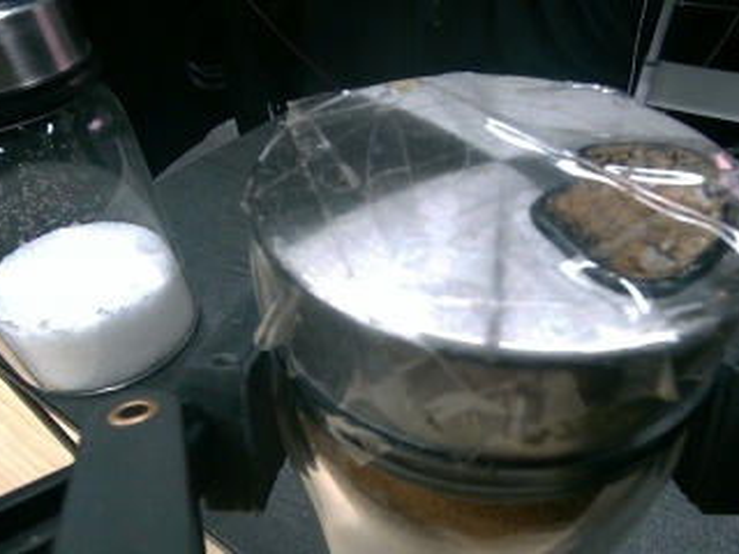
Quick one: the point at <733, 416> or the point at <190, 137>, which is farther out from the camera? the point at <190, 137>
The point at <3, 481> — depth? 0.36m
Distance of the point at <211, 107> from the lens? 1.94m
From the camera, how far is the point at <516, 47>? 2.24m
Let me know the depth of the point at <488, 42>. 2.29m
Kindly provide the distance between the point at <488, 42> and the point at <190, 137>. 1.39m
What distance is the point at <608, 72> from the camera at? 2.17m
Now find how far the point at <516, 47> is from the point at <3, 481>. 2.41m
